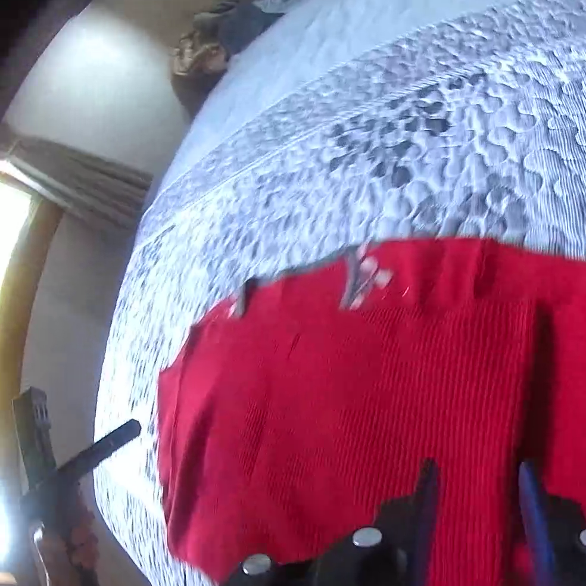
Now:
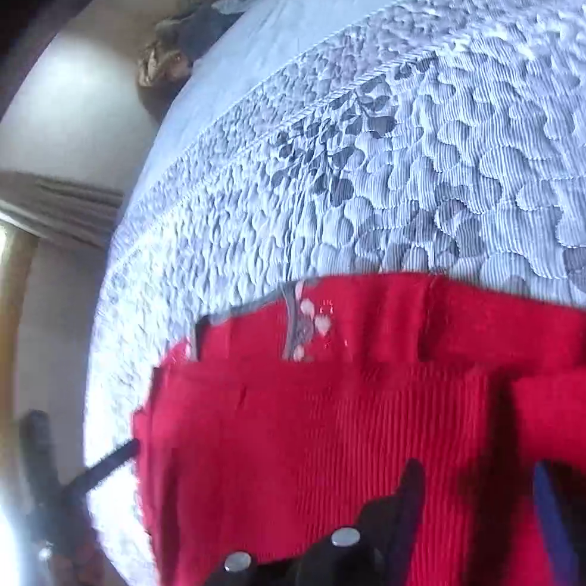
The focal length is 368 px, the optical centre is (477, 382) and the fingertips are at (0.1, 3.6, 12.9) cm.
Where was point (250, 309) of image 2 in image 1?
[305, 270]
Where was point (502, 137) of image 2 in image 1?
[542, 142]
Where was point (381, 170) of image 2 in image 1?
[437, 161]
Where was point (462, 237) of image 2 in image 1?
[509, 214]
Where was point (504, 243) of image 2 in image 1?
[544, 219]
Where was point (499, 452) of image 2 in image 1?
[539, 369]
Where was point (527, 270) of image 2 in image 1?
[562, 238]
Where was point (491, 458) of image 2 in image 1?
[533, 373]
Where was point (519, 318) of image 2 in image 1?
[557, 269]
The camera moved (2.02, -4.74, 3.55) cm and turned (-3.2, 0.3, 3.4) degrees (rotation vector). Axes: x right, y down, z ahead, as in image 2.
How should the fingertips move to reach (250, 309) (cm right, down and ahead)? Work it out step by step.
Match in image 1: (305, 270)
Lens distortion: large, but it mostly cancels out here
Corrected for the turn = (305, 270) rotated by (3.2, -0.3, -3.4) degrees = (292, 258)
Shift in y = 258 - 309 = -51 px
Pixels from centre = 258 - 382 = -124 px
Depth = (focal length * move down - pixels from centre * move ahead) / shift = (368 * (-4.74) - (-124) * 3.55) / (-51) = (-1744.32 - (-440.2)) / (-51) = -1304.12 / (-51) = 25.6 cm
Right of the camera ≈ -18.8 cm
Down from the camera ≈ -6.0 cm
From the fingertips = (right, down, depth) - fingertips = (-18.8, -6.0, 25.6) - (0.1, 3.6, 12.9) = (-18.9, -9.6, 12.7) cm
Between the fingers? no
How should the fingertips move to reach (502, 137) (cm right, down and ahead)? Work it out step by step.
Match in image 1: (542, 142)
Lens distortion: too large to triangulate
Estimated depth ≈ 16.7 cm
Right of the camera ≈ 1.3 cm
Down from the camera ≈ -13.3 cm
From the fingertips = (right, down, depth) - fingertips = (1.3, -13.3, 16.7) - (0.1, 3.6, 12.9) = (1.2, -16.9, 3.8) cm
Between the fingers? no
